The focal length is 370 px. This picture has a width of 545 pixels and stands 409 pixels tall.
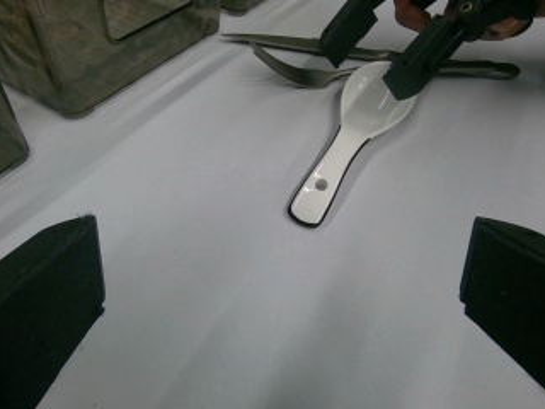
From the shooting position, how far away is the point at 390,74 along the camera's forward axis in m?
0.20

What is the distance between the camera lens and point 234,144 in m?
0.21

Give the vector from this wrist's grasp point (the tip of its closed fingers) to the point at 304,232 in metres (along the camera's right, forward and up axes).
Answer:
(0.012, 0.061, -0.006)

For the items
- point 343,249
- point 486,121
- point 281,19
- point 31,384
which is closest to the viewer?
point 31,384

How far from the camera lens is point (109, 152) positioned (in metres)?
0.19

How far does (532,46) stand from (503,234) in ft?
1.15

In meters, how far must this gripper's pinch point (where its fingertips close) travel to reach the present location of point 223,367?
0.06

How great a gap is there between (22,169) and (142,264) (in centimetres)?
8.5

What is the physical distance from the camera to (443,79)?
0.925 ft

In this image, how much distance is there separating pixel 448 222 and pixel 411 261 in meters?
0.04

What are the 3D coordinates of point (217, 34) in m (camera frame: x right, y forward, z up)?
(-0.043, 0.285, 0.132)

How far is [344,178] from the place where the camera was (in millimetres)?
201

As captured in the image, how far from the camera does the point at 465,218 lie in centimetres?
19.4

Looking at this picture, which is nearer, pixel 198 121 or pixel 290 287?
pixel 290 287

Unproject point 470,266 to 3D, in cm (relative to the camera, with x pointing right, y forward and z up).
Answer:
(4.2, 8.1, -1.3)

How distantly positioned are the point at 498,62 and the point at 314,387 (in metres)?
0.30

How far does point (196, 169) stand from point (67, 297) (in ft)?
0.42

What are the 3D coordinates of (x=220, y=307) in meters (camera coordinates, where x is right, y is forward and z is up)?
(-0.021, 0.145, -0.041)

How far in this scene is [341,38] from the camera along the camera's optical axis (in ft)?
0.76

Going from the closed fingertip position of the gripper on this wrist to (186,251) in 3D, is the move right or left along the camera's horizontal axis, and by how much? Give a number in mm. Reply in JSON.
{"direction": "left", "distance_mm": 40}

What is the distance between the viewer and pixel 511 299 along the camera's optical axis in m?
0.07

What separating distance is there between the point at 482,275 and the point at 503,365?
0.10 meters

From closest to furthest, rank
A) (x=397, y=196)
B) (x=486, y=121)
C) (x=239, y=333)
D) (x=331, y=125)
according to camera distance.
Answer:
1. (x=239, y=333)
2. (x=397, y=196)
3. (x=331, y=125)
4. (x=486, y=121)

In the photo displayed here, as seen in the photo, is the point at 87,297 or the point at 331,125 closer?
the point at 87,297

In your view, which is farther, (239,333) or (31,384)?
(239,333)

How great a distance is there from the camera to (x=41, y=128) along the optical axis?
196 millimetres

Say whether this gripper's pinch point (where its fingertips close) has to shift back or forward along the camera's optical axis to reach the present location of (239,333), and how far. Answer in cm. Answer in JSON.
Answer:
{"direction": "forward", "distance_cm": 2.6}
